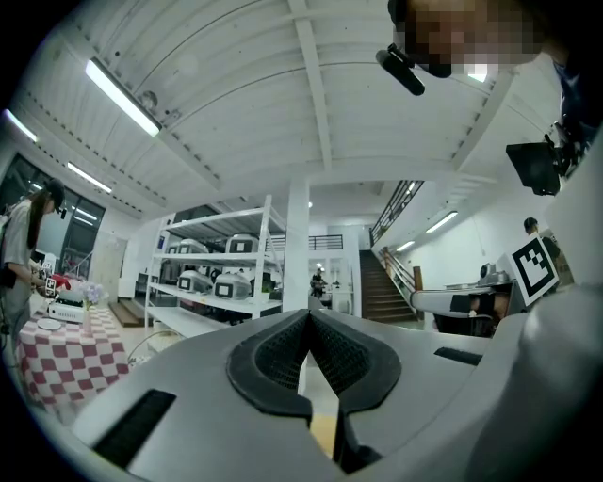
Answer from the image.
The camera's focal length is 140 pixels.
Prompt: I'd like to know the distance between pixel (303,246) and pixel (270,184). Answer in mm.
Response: 1169

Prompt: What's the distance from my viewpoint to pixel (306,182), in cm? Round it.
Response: 188

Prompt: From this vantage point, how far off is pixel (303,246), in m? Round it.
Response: 1.58

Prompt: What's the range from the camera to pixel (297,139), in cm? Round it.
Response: 159

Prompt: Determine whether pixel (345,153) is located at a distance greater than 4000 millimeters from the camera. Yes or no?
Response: No

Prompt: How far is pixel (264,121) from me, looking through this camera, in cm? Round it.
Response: 132

